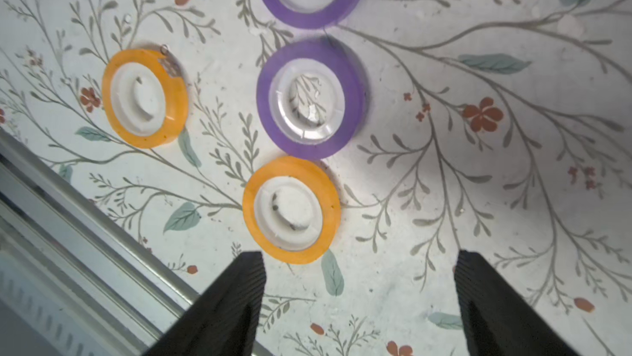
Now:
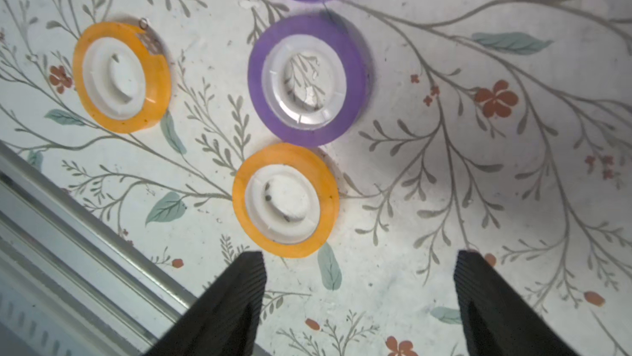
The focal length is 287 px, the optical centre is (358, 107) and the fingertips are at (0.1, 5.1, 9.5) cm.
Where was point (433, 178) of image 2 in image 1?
[427, 189]
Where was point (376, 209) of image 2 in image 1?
[375, 218]
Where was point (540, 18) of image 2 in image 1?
[520, 40]
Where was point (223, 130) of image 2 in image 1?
[234, 145]
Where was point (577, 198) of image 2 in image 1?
[562, 207]
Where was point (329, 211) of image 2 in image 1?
[331, 220]
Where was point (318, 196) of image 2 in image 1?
[321, 206]
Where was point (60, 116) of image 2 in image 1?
[89, 133]
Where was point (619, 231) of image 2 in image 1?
[604, 238]
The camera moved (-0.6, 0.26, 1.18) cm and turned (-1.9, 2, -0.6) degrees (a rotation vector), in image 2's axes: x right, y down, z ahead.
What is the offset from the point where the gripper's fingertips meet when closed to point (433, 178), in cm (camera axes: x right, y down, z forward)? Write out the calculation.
Same point in image 1: (427, 189)
Lens distortion: small
Without the rotation = (427, 189) rotated by (1.9, -2, 0.6) degrees = (415, 179)
Parallax in x = 415 − 433 = -18 px
Pixels from centre = 415 − 358 = 57 px
Depth = (focal length × move right − pixels from centre × move ahead) / parallax = (287 × (-0.6) − 57 × 1.18) / (-18) = (-172.2 − 67.26) / (-18) = -239.46 / (-18) = 13.3 cm
Right of the camera ≈ 3.5 cm
Down from the camera ≈ 3.1 cm
Offset = (right, down, depth) − fingertips = (3.5, 3.1, 13.3) − (0.1, 5.1, 9.5) = (3.4, -2.0, 3.8) cm
Between the fingers? no
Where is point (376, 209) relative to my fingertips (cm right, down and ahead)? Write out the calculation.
Same point in image 1: (375, 218)
Lens distortion: small
Without the rotation = (375, 218) rotated by (1.9, -2, 0.6) degrees = (364, 207)
Parallax in x = 364 − 376 = -12 px
Pixels from centre = 364 − 358 = 6 px
Depth = (focal length × move right − pixels from centre × move ahead) / parallax = (287 × (-0.6) − 6 × 1.18) / (-12) = (-172.2 − 7.08) / (-12) = -179.28 / (-12) = 14.9 cm
Right of the camera ≈ 1.0 cm
Down from the camera ≈ 5.0 cm
Offset = (right, down, depth) − fingertips = (1.0, 5.0, 14.9) − (0.1, 5.1, 9.5) = (0.9, -0.1, 5.4) cm
Between the fingers? no
